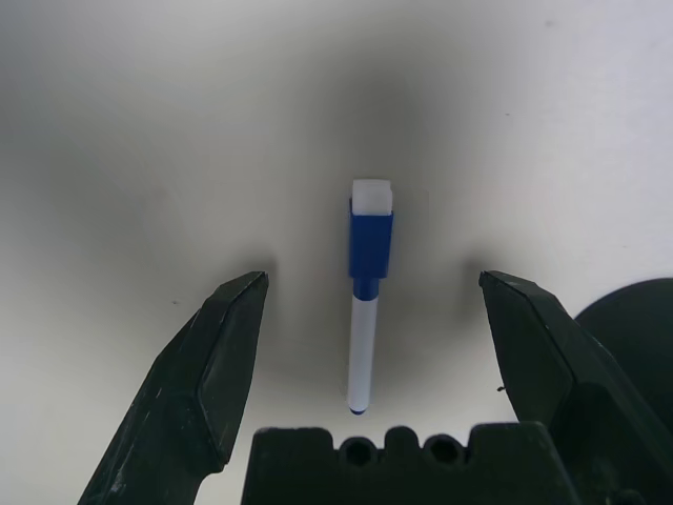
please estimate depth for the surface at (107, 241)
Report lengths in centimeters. Roughly 13.1 centimeters.
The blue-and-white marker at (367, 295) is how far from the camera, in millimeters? 135 millimeters from the camera.
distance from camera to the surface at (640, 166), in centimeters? It's about 11.5 centimeters away.
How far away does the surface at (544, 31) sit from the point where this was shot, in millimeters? 95 millimeters or so.
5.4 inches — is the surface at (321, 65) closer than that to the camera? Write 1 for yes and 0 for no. 1
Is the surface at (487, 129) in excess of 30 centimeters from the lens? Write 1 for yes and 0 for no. 0
